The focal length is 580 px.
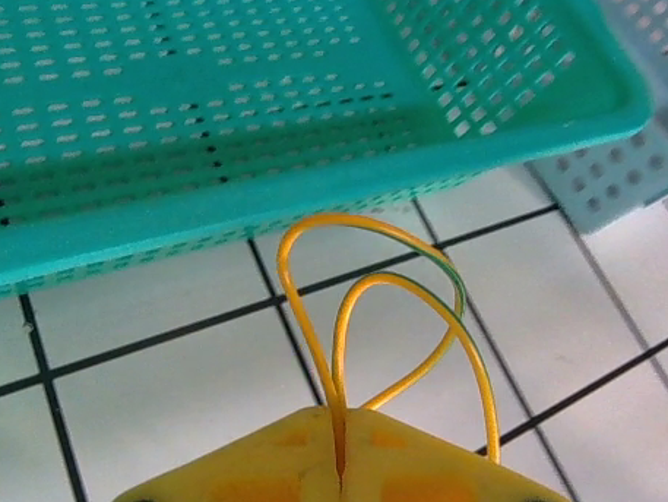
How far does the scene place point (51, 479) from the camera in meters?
0.207

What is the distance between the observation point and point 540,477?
0.912 ft

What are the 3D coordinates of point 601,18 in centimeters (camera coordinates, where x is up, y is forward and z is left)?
(11.3, 27.7, -13.0)

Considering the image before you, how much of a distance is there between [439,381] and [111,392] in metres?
0.148

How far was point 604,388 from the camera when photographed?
0.315 m

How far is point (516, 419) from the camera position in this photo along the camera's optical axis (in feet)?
0.942

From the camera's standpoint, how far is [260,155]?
11.71 inches

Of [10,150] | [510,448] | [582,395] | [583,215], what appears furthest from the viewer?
[583,215]

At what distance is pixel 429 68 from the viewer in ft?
1.142

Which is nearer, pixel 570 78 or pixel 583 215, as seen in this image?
pixel 570 78

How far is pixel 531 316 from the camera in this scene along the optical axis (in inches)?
12.52

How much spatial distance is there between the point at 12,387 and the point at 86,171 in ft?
0.320

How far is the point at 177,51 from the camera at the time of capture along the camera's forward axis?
1.002ft

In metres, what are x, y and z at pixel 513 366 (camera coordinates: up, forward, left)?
(-0.059, 0.300, -0.092)

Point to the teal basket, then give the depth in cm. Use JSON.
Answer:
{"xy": [225, 95], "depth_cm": 30.5}

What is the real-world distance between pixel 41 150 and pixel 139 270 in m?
0.071

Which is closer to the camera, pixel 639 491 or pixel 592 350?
pixel 639 491

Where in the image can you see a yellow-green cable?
(459, 328)

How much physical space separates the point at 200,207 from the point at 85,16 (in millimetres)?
201
